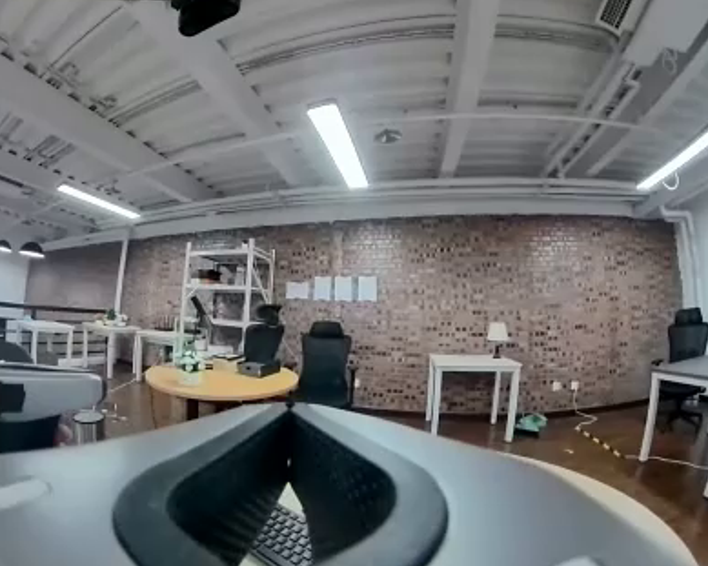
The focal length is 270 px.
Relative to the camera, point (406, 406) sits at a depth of 310 cm.
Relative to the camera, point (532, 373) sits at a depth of 295 cm.
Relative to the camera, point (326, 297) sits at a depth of 338 cm.
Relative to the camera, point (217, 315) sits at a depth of 334 cm.
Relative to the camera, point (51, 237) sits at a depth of 369 cm.
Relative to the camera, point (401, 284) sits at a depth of 327 cm.
